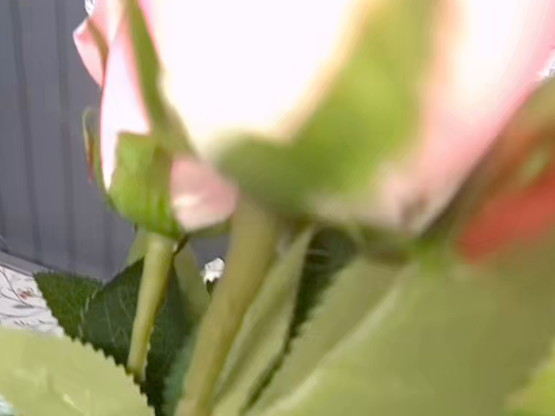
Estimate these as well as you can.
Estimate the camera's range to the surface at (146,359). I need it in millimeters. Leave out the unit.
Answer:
118
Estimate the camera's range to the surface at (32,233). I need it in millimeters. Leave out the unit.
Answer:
718
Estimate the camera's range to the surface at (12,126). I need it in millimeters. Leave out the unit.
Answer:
648
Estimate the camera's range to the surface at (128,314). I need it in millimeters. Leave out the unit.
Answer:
126
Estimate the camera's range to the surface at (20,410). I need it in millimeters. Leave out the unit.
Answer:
109
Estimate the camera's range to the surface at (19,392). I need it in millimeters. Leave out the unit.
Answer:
108
